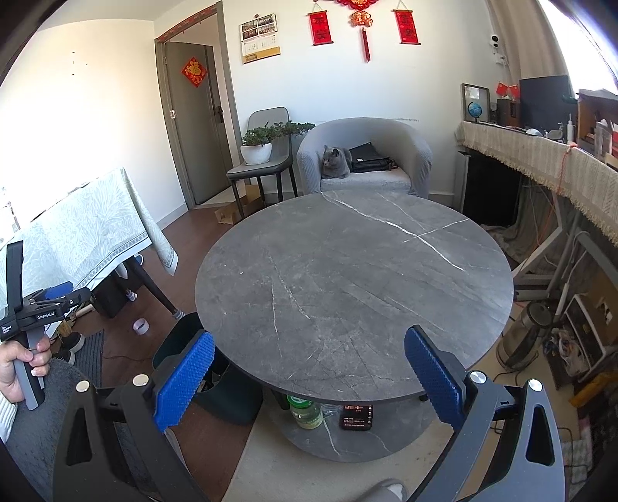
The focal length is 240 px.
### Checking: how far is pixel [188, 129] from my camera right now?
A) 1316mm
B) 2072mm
B

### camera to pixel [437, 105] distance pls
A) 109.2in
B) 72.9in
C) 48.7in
C

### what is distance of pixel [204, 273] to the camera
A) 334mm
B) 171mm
A

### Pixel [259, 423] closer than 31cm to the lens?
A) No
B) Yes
A

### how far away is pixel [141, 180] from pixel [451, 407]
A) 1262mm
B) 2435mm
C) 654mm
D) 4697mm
B

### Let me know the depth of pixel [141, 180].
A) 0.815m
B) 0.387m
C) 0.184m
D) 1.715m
D

